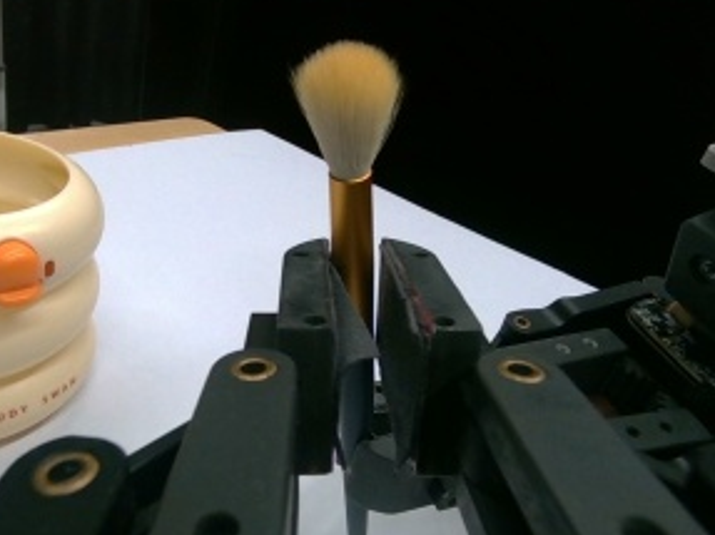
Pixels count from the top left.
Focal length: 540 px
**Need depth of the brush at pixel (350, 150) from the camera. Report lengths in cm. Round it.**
9 centimeters.

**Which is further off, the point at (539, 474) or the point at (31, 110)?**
The point at (31, 110).

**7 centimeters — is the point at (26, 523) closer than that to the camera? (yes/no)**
Yes.

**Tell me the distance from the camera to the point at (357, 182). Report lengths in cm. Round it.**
10 centimeters.

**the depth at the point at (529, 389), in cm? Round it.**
7 centimeters.

